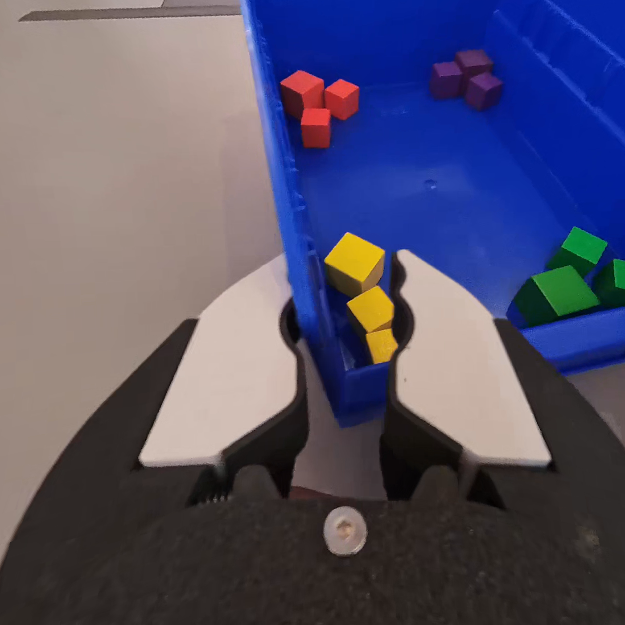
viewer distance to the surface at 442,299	96 mm
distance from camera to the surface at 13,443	192 mm
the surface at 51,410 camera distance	198 mm
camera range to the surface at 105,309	222 mm
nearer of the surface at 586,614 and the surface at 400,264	the surface at 586,614
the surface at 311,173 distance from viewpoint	256 mm
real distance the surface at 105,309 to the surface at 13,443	73 mm
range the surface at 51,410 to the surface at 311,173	205 mm
